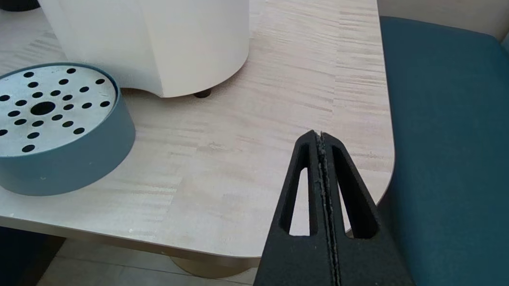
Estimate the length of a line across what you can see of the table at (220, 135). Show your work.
Actual size ≈ 42.4 cm
Edge pixels: (22, 229), (383, 59)
Apparent size = √((383 - 22)² + (229 - 59)²) = 399 px
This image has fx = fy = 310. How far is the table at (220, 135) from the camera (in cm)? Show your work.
Distance = focal length × actual size / apparent size = 310 × 42.4 / 399 = 32.9 cm
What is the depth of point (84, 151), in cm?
24.1
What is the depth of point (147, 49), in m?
0.287
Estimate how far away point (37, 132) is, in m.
0.239
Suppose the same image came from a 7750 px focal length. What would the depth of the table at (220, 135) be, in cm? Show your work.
Distance = focal length × actual size / apparent size = 7750 × 42.4 / 399 = 823.6 cm
